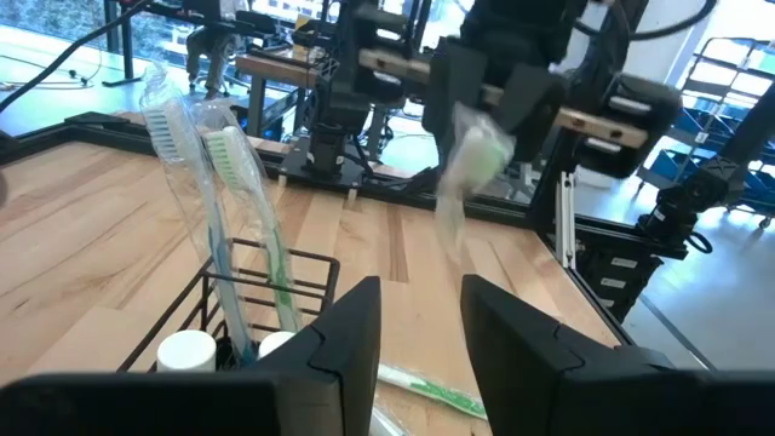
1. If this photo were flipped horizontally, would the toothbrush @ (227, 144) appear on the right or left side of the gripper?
Right
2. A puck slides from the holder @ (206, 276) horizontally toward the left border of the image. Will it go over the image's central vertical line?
No
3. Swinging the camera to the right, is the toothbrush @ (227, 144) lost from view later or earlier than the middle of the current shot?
Earlier
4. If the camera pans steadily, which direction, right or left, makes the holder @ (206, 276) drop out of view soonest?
Right
